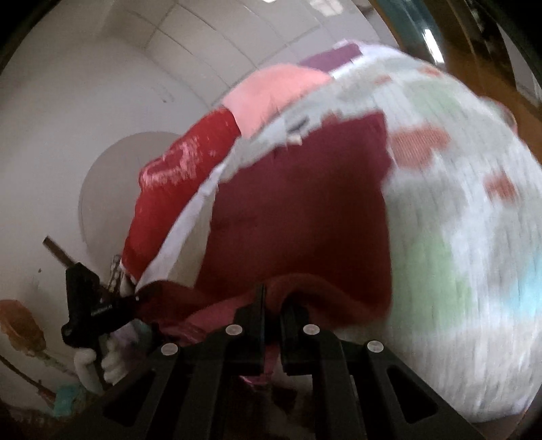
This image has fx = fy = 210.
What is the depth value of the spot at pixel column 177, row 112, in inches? 74.4 inches.
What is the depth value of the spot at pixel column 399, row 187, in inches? 8.0 inches.
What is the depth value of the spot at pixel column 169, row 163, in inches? 30.6 inches.
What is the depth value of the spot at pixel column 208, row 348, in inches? 2.8 inches.
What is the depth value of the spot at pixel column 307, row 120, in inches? 19.1 inches.
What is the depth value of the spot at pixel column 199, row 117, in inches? 83.6 inches.
